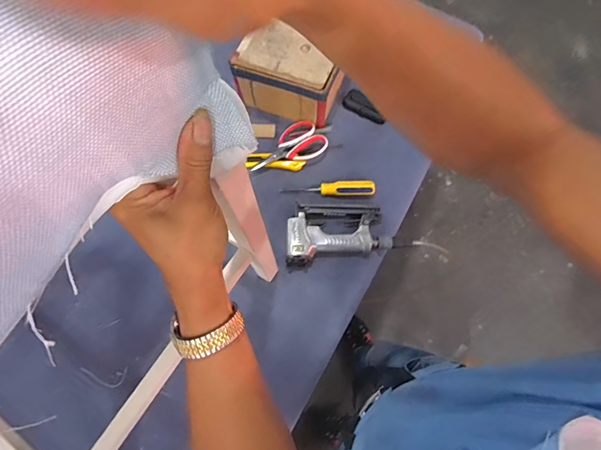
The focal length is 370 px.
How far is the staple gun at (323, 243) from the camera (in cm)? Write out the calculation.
Edge pixels: (286, 261), (392, 238)
Real size ~ 22.2 cm
Size in pixels = sqrt((392 - 286)**2 + (261 - 238)**2) = 108 px
Depth = focal length * real size / size in pixels = 370 * 22.2 / 108 = 76.1 cm
